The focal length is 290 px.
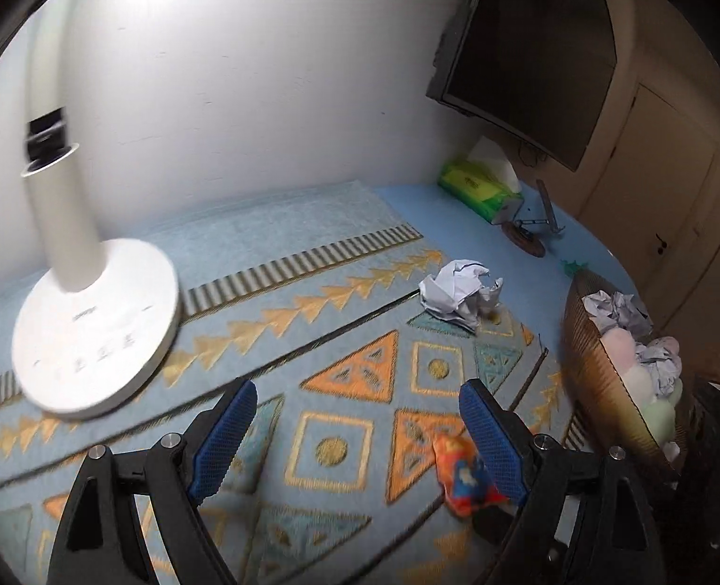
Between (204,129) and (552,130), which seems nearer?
(204,129)

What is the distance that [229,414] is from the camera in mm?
84

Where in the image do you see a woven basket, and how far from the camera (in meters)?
(589,356), 0.164 meters

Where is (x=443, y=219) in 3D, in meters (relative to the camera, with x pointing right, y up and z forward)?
(0.118, 0.103, 0.390)

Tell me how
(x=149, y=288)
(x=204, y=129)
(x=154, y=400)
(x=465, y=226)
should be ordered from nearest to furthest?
(x=154, y=400)
(x=149, y=288)
(x=204, y=129)
(x=465, y=226)

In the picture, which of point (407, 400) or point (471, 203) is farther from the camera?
point (471, 203)

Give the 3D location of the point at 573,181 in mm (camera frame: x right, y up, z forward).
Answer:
(1184, 628, 1197)

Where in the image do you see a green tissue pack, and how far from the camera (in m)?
(481, 191), 0.433 m

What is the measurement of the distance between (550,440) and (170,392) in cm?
18.2

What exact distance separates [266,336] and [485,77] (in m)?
0.33

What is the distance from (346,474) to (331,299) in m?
0.13

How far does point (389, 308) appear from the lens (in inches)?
9.09

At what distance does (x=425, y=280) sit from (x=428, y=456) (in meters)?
0.14

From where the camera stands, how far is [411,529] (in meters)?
0.11

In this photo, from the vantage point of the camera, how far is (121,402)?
117 millimetres

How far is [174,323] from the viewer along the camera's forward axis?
0.514 feet

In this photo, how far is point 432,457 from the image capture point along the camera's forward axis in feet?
0.49

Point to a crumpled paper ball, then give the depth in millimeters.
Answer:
(457, 290), 213 millimeters

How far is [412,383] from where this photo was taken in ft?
0.61

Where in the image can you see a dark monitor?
(533, 69)

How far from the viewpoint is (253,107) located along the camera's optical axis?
220 mm
